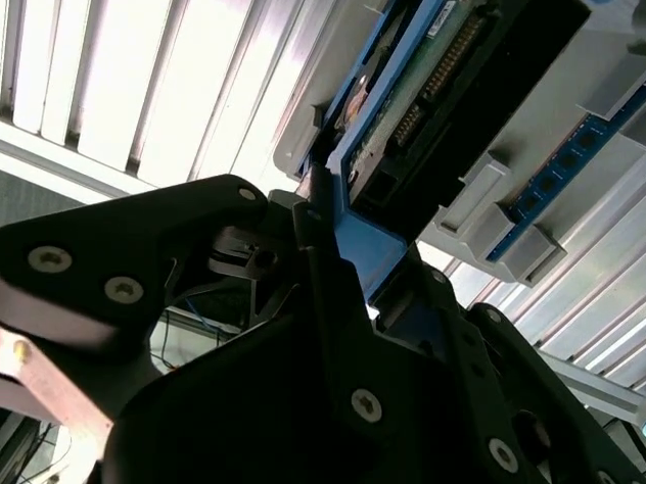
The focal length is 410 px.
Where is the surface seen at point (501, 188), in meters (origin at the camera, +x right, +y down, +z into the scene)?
(0.118, -0.036, 0.267)

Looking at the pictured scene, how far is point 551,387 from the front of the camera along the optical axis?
0.099m

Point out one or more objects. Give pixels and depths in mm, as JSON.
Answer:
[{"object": "disk", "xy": [446, 66], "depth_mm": 100}]

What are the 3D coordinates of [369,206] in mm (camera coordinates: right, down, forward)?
(14, -10, 119)

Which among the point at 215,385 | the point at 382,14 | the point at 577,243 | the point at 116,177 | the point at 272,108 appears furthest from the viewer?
the point at 577,243

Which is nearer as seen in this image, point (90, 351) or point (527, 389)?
point (90, 351)

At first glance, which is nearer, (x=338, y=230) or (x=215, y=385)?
(x=215, y=385)

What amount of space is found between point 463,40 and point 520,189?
197mm

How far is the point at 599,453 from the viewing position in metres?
0.084

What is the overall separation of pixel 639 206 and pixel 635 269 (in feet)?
0.186

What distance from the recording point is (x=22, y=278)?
0.213 feet

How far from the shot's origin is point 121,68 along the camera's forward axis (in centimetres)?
23.7

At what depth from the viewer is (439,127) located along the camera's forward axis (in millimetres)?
103

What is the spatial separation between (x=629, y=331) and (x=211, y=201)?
1.266ft

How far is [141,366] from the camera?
0.071 m

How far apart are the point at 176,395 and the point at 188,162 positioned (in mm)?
231

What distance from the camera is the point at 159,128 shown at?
0.841 feet

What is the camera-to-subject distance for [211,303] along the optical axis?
1.349 m
